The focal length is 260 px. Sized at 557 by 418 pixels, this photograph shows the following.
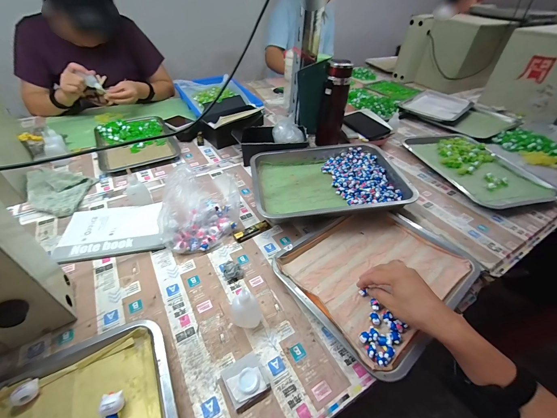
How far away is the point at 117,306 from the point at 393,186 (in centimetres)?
59.5

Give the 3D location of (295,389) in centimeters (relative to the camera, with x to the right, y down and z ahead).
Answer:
(2.2, 23.6, 33.6)

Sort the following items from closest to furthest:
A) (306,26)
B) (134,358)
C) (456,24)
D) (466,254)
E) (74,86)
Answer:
(134,358)
(466,254)
(306,26)
(74,86)
(456,24)

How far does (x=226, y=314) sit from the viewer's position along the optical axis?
1.331 feet

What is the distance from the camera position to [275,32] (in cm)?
118.4

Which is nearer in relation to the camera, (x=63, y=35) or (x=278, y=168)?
(x=278, y=168)

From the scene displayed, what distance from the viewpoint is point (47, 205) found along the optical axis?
0.54 metres

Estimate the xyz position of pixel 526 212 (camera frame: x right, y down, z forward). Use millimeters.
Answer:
(542, 7, 559)

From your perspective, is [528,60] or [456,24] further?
[456,24]

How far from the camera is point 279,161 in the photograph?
0.70 metres

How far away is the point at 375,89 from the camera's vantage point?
1.09 metres

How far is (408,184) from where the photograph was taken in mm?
566

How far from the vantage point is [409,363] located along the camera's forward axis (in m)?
0.34

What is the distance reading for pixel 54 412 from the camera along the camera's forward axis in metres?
0.30

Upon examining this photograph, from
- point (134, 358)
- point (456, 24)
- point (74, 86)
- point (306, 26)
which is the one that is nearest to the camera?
point (134, 358)

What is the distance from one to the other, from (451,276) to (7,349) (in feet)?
2.26

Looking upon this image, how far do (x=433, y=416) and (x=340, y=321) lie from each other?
79.3 cm

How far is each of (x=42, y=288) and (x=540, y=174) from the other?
1.02 m

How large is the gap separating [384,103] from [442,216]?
541 millimetres

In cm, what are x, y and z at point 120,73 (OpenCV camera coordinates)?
(-56.4, -48.5, 91.2)

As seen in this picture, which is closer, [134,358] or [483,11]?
[134,358]

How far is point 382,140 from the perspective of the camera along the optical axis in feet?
2.60

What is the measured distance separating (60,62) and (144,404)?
1057 millimetres
